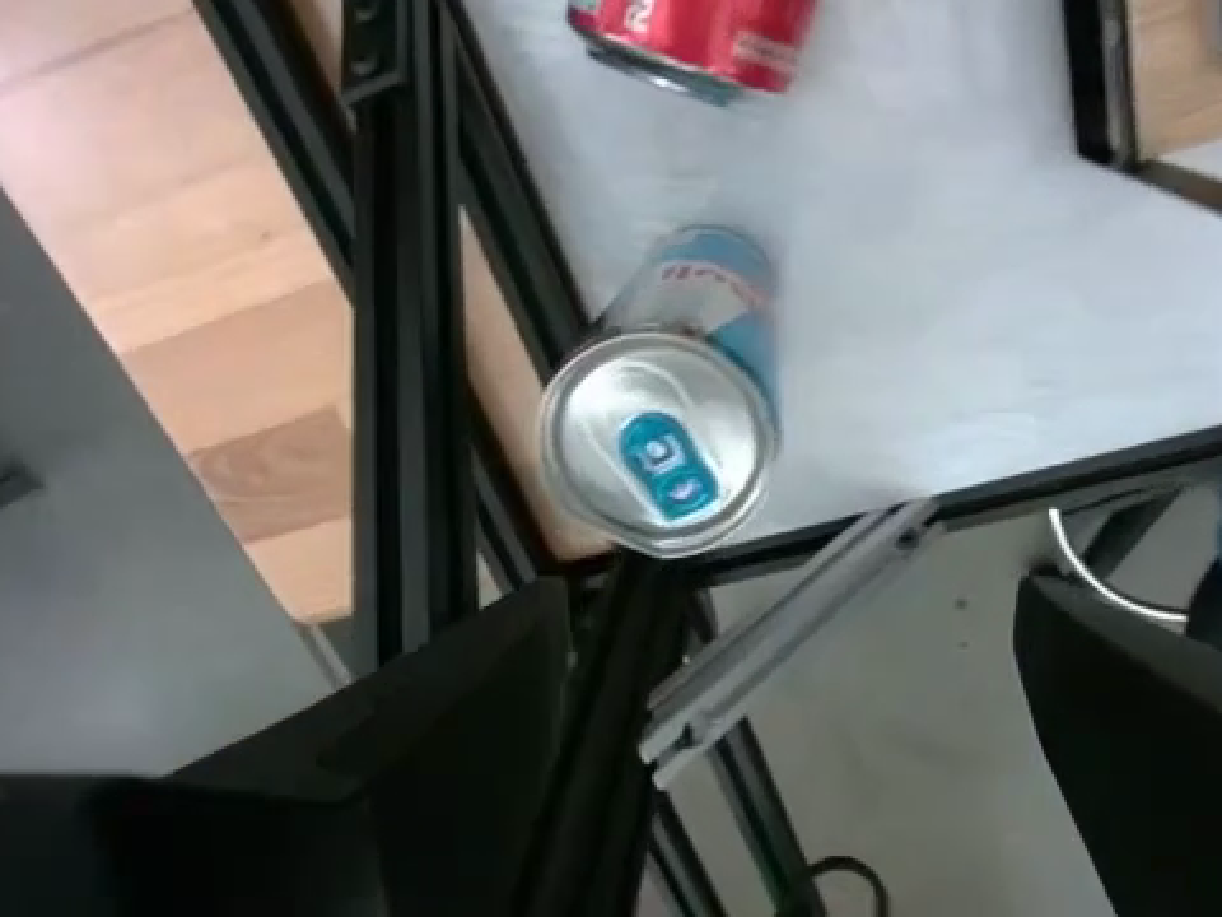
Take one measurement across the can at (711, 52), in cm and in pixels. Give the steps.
Real size ≈ 5.9 cm
Edges: (589, 52), (798, 52)
Apparent size = 798 − 589 = 209 px
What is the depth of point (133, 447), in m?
1.37
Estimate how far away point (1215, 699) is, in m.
0.07
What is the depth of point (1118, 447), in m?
0.32
